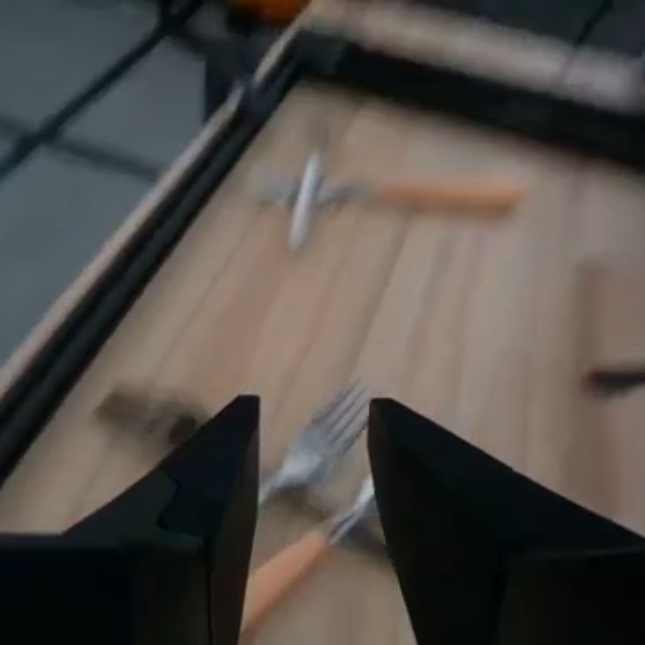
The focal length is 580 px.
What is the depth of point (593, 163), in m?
0.460
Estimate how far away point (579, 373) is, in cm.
33.0
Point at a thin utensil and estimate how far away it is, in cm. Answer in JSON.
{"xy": [326, 438], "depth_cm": 29.3}
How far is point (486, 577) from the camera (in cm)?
6.3
